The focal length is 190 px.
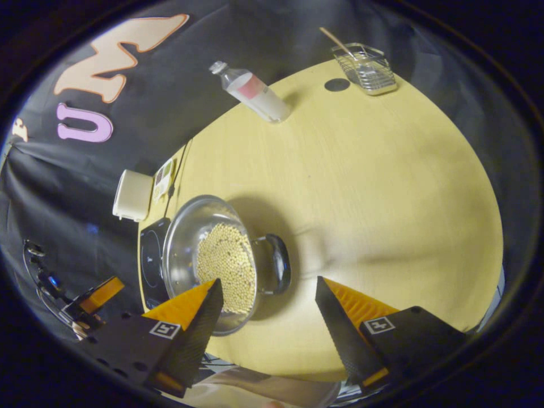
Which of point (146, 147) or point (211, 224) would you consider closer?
point (211, 224)

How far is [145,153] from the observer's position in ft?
1.993

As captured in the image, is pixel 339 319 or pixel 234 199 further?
pixel 234 199

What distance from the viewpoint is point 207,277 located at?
34.5 cm

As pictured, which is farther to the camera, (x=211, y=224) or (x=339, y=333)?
(x=211, y=224)

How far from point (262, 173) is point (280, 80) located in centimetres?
35.2

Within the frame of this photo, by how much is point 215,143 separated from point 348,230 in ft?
1.466

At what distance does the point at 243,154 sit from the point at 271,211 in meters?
0.175

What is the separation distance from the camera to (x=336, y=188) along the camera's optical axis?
251 millimetres

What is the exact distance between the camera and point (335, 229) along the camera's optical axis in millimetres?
236

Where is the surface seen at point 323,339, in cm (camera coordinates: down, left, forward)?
(22.3, -7.8, 18.7)

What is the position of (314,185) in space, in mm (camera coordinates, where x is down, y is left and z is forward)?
(-33, -65, 273)

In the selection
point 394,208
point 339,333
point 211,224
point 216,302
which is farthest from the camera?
point 211,224

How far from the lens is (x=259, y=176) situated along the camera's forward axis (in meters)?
0.345

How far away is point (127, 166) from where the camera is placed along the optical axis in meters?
0.653

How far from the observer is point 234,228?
1.094 feet

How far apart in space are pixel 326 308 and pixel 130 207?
0.850m

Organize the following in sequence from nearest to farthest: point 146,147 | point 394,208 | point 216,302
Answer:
point 216,302 → point 394,208 → point 146,147

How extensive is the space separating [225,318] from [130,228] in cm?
98.4

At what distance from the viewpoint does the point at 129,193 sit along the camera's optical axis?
0.634 metres

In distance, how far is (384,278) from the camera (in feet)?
0.583

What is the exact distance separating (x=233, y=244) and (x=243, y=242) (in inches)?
1.09

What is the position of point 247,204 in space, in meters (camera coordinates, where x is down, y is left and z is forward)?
(0.001, 0.047, 0.343)
